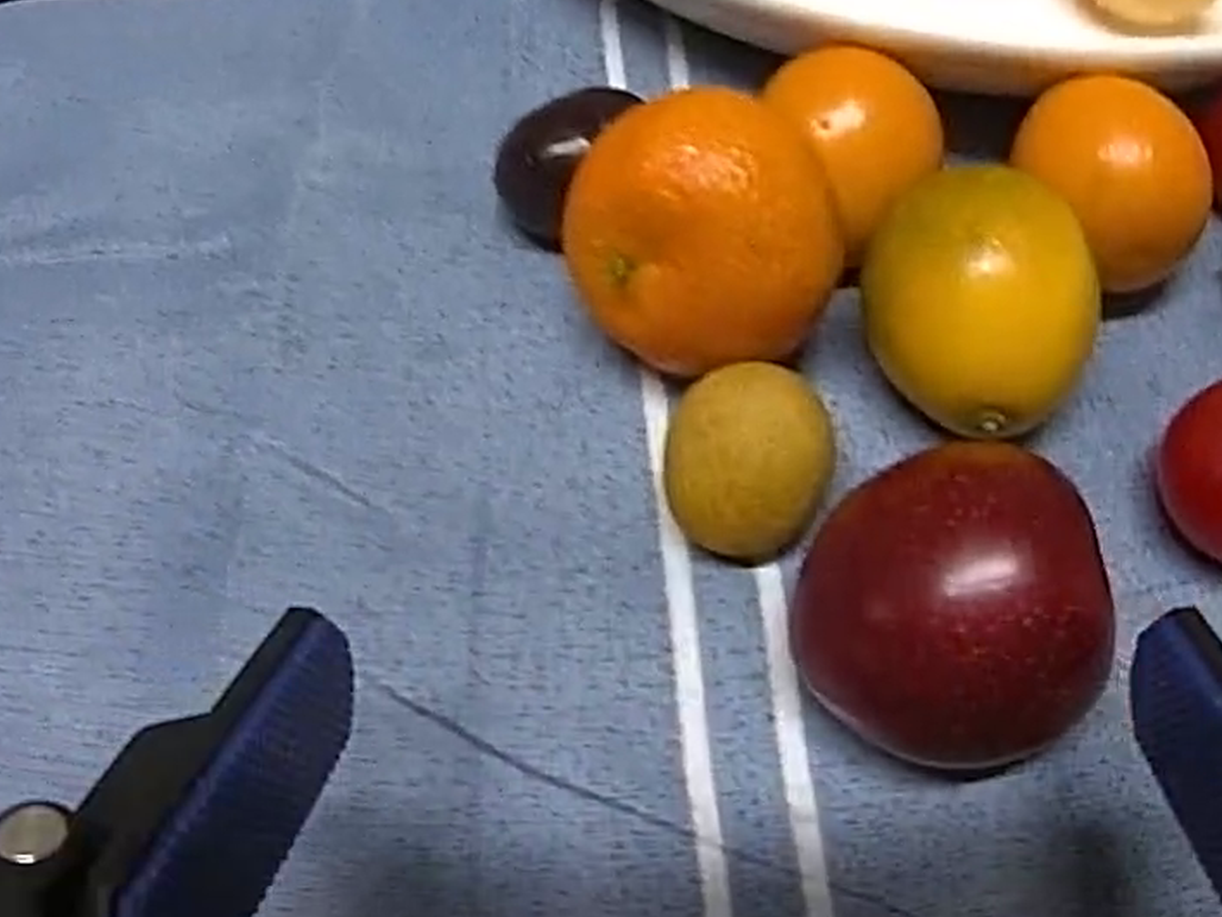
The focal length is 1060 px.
Which way would a fan aimed from the small green fruit at (746, 460) at the dark red plum push the air, right or left as seen by the camera?
right
If the small green fruit at (746, 460) started tipping sideways toward the yellow-green citrus, which side of the small green fruit at (746, 460), right or left as the camera sees it, would need a brace?
right
Which word wrongly describes where the dark red plum is relative to the large orange at (705, 230), left or right?
left
In the camera image, is it false that the large orange at (705, 230) isn't on the yellow-green citrus's right?
no
